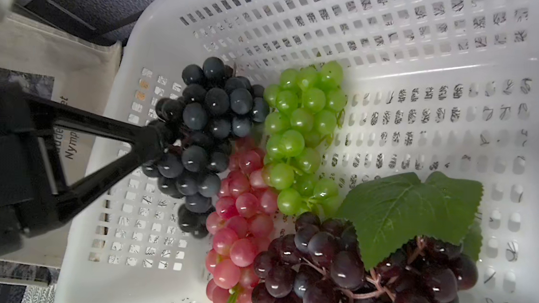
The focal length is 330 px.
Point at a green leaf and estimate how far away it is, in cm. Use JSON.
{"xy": [395, 208], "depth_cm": 16.6}
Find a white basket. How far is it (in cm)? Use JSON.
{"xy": [507, 33], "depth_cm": 20.2}
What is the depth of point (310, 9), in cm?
23.8
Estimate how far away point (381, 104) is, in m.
0.25
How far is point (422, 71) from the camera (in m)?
0.24
